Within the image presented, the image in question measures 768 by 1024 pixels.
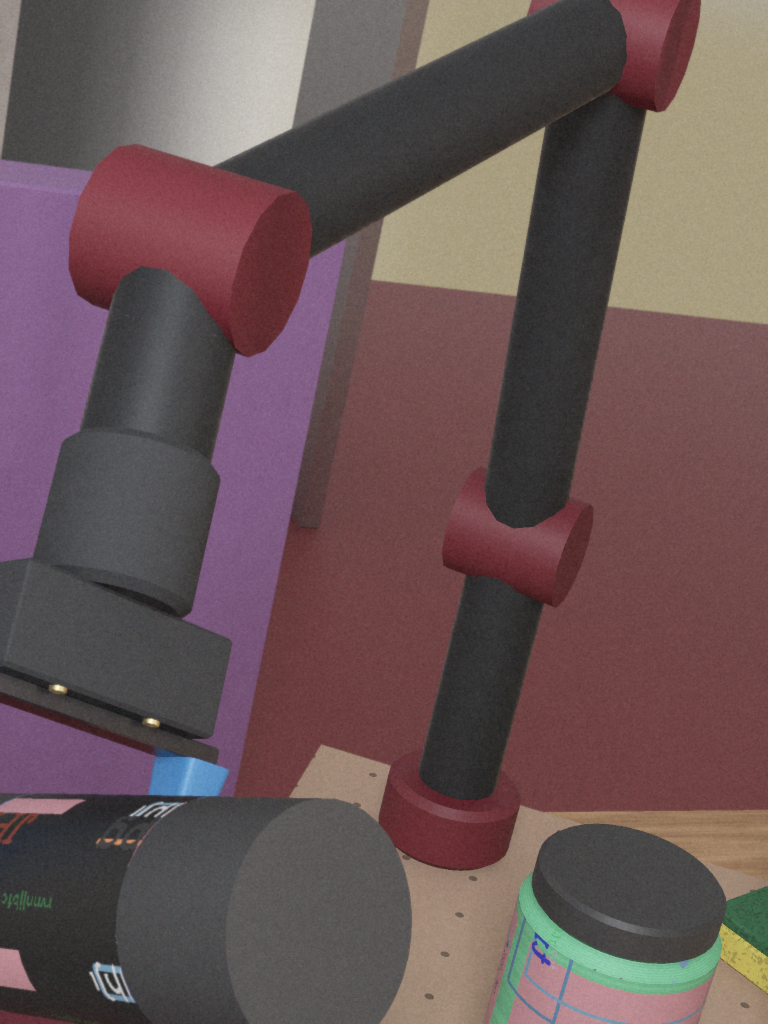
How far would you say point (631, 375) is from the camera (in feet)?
16.80

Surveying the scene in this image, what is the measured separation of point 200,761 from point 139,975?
4.62 inches

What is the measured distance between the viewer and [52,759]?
216.1cm

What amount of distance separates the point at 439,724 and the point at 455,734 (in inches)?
0.43

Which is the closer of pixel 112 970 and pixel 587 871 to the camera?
pixel 112 970

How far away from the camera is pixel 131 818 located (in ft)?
1.46

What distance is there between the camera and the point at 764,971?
85.9cm

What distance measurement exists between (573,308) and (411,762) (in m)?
0.27

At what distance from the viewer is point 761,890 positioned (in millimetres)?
902

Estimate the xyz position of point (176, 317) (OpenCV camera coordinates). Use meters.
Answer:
(-0.062, -0.058, 0.535)

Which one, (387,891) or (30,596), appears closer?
(387,891)

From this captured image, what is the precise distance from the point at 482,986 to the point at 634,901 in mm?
183

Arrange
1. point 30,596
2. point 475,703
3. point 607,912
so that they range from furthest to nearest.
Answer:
point 475,703 → point 607,912 → point 30,596

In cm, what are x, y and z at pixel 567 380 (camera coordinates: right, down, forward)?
(8.2, -5.9, 80.3)

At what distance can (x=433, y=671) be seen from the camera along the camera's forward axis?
309.4cm

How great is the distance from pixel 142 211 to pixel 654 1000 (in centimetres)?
33.7

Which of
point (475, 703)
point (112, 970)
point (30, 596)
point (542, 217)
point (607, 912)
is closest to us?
point (112, 970)

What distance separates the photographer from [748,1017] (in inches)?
33.12

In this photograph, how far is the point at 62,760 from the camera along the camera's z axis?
7.108ft

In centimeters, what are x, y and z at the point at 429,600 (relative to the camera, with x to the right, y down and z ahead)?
(8.5, 16.6, 336.9)

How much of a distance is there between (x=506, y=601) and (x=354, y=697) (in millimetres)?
2101

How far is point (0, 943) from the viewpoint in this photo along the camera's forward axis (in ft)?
1.51
